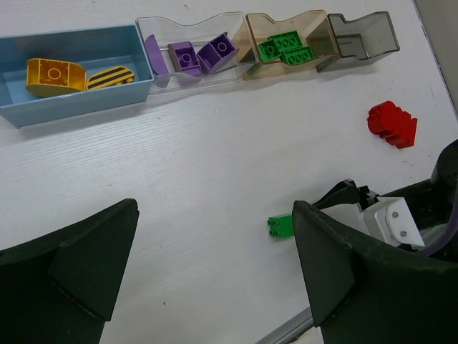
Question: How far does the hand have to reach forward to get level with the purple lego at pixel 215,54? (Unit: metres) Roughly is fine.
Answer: Approximately 0.31 m.

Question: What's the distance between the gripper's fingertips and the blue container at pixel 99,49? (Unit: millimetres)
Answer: It measures 320 mm.

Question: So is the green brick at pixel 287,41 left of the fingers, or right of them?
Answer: Confirmed: right.

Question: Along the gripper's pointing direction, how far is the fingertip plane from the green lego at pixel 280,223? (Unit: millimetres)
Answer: Something like 132 mm.

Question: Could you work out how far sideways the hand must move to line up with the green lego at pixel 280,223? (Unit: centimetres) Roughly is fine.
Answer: Probably 9 cm to the right.

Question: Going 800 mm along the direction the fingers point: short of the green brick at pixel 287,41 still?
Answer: Nope.

